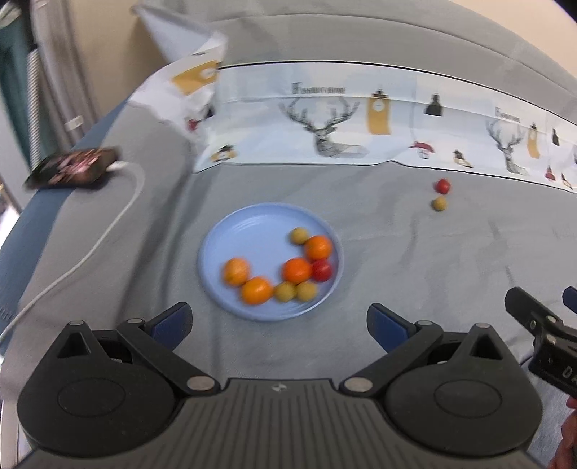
(1) If the phone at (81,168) should be pushed away from the red tomato at (321,267), do the fingers go on its left or right side in the camera image?
Solution: right
(2) For a person facing the camera, which one is on their left, the phone or the small yellow fruit at (299,235)?
Solution: the small yellow fruit
